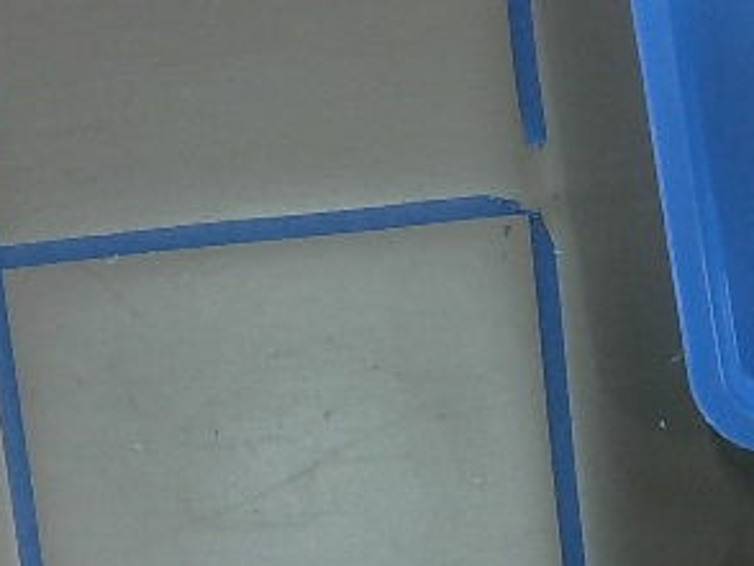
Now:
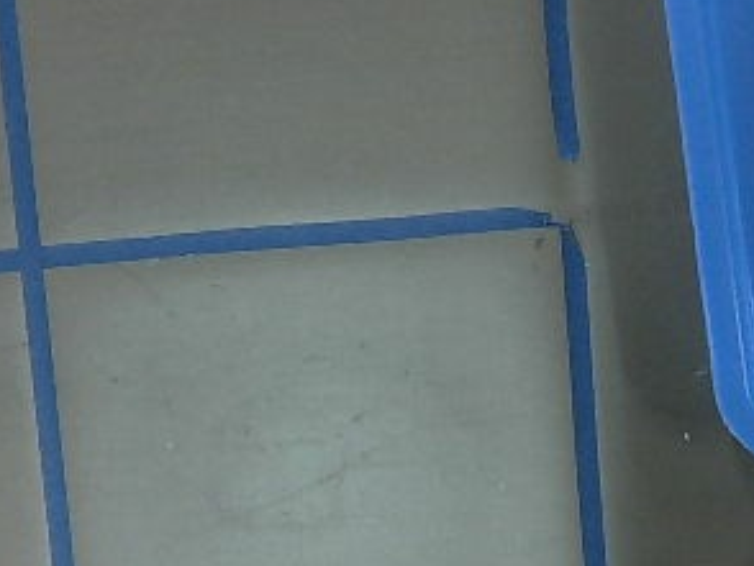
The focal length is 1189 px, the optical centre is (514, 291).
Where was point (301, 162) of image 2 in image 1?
[262, 154]
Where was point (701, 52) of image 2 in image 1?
[667, 32]
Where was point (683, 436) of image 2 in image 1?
[659, 425]
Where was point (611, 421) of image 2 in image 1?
[586, 411]
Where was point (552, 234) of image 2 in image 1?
[521, 222]
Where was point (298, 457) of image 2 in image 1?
[268, 455]
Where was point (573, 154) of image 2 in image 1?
[539, 140]
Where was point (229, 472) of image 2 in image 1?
[198, 472]
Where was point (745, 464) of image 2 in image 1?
[723, 452]
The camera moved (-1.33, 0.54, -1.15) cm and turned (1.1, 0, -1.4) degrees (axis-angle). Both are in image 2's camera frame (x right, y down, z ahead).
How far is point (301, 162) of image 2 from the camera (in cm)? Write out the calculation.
Match in image 1: (262, 154)
Lens distortion: small
Corrected for the turn = (262, 154) rotated by (-1.1, 0, 1.4) degrees = (266, 171)
Parallax in x = 266 - 301 = -35 px
Pixels from centre = 266 - 514 = -248 px
Depth = (focal length × move right - pixels from centre × move ahead) / parallax = (1189 × (-1.33) - (-248) × (-1.15)) / (-35) = (-1581.37 - 285.2) / (-35) = -1866.57 / (-35) = 53.3 cm
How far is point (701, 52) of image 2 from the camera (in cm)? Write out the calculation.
Match in image 1: (667, 32)
Lens distortion: small
Corrected for the turn = (667, 32) rotated by (-1.1, 0, 1.4) degrees = (672, 60)
Parallax in x = 672 - 701 = -29 px
Pixels from centre = 672 - 514 = 158 px
Depth = (focal length × move right - pixels from centre × move ahead) / parallax = (1189 × (-1.33) - 158 × (-1.15)) / (-29) = (-1581.37 - (-181.7)) / (-29) = -1399.67 / (-29) = 48.3 cm
